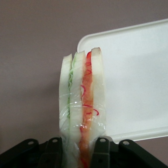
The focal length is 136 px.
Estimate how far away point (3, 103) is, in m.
0.346
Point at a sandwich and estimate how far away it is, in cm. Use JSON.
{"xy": [82, 111], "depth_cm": 12.3}
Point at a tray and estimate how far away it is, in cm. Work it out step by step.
Position in the image: (148, 80)
Opposite edges: (139, 24), (162, 136)
Size in the image = √((162 − 139)² + (136 − 24)²) = 114 px
Physical size ≈ 27.5 cm
Distance = focal length × physical size / size in the image = 136 × 27.5 / 114 = 32.8 cm
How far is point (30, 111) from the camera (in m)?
0.346
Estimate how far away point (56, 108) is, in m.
0.342
